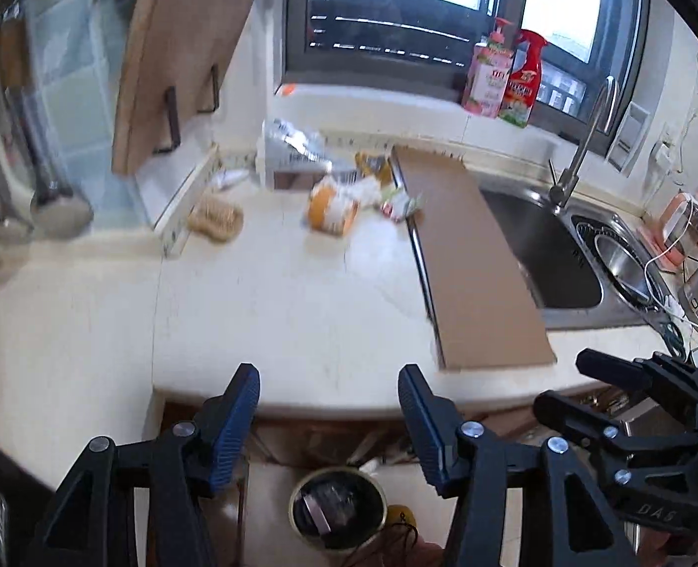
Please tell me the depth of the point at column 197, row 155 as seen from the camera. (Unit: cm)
Close to 52.4 cm.

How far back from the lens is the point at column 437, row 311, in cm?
It's about 39.5 cm away.

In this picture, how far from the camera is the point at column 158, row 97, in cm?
About 26.1 cm.

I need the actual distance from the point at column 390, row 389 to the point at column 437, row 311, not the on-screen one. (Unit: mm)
Roughly 126 mm in a straight line.

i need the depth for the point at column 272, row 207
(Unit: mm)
Roughly 515 mm.

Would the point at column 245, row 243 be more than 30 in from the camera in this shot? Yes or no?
No

